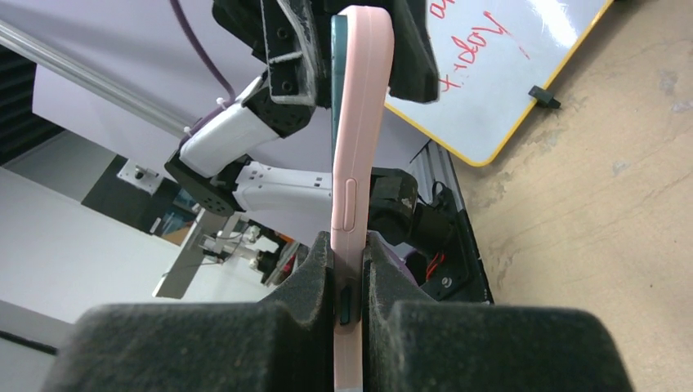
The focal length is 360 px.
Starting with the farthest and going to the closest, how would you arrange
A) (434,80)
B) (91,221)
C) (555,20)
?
(91,221) → (555,20) → (434,80)

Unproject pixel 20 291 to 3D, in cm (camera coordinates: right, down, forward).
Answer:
(-231.0, 62.6, 243.9)

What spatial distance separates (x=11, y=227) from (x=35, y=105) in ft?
7.699

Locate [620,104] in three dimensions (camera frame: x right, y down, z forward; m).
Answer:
(0.283, -0.103, 0.371)

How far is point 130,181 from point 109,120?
248mm

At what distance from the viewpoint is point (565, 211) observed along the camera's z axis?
0.369 meters

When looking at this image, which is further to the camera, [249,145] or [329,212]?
[329,212]

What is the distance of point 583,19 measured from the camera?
0.430m

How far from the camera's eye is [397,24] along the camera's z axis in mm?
181

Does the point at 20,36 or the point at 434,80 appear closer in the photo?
the point at 434,80

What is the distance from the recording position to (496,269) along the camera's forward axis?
0.420 m

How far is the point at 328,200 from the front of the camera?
0.485m

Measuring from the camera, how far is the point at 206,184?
50.0 cm

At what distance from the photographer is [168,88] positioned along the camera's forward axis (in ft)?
2.411

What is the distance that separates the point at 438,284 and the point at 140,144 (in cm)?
92.0

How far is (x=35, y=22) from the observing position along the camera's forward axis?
0.674 meters

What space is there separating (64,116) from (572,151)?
121.1cm

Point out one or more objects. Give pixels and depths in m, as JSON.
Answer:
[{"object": "pink phone case", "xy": [359, 122], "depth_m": 0.103}]
